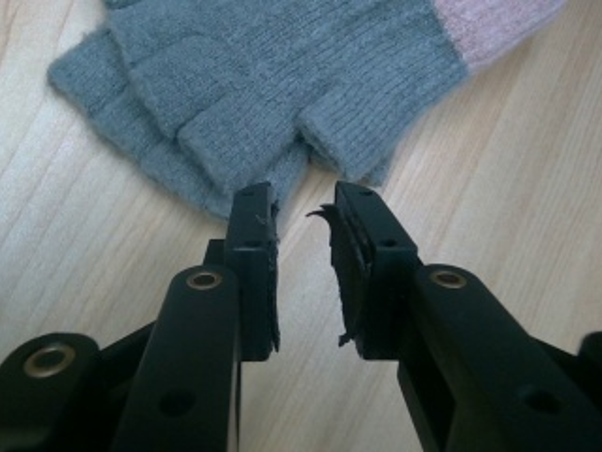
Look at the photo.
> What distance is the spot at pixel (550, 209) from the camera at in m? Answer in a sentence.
Its depth is about 0.173 m.
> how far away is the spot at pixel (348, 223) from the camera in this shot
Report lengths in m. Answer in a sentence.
It's roughly 0.097 m from the lens.
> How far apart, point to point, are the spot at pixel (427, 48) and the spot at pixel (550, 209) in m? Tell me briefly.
Straight line: 0.086 m.
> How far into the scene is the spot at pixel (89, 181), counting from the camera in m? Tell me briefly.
0.130 m.
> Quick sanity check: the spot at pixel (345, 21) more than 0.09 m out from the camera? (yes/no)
Yes.
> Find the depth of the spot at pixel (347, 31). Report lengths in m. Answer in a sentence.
It's roughly 0.142 m from the lens.
